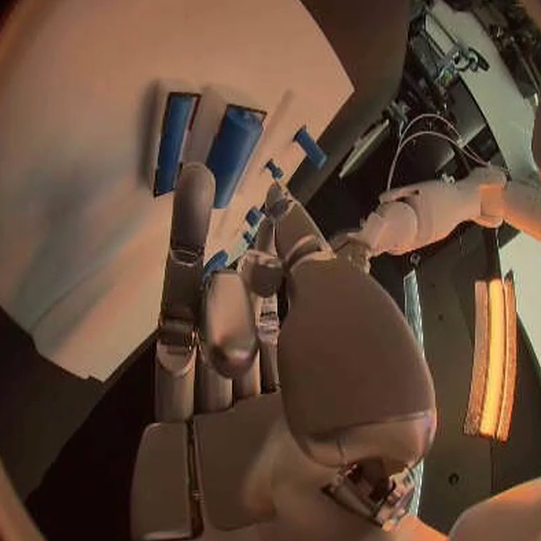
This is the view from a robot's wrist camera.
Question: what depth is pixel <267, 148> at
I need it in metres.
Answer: 0.186

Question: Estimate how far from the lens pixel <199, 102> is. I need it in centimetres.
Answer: 8.1

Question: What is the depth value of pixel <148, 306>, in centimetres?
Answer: 22.1

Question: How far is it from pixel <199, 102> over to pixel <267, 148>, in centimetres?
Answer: 11.6

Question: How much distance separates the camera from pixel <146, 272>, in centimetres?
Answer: 16.9

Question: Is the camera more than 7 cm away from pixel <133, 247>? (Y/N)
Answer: Y

